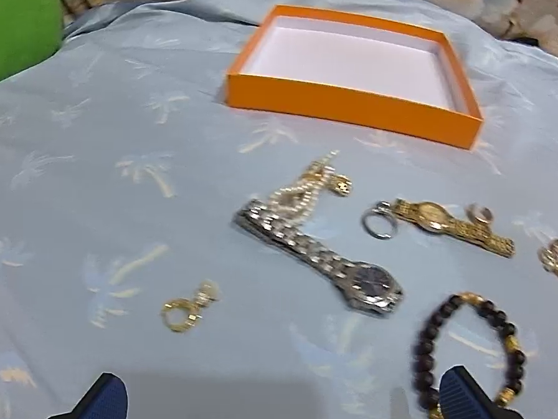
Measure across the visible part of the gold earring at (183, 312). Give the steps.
True span ≈ 2.5 cm
Edge pixels: (164, 322), (215, 297)
Span in pixels = √((215 − 164)² + (322 − 297)²) = 57 px
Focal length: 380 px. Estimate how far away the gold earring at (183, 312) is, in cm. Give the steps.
Distance from the camera = focal length × true span ÷ span in pixels = 380 × 2.5 ÷ 57 = 16.7 cm
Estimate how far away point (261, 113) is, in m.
0.286
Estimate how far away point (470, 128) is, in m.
0.262
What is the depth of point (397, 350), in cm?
15.5
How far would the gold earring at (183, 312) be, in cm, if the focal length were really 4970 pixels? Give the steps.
Distance from the camera = focal length × true span ÷ span in pixels = 4970 × 2.5 ÷ 57 = 218.0 cm
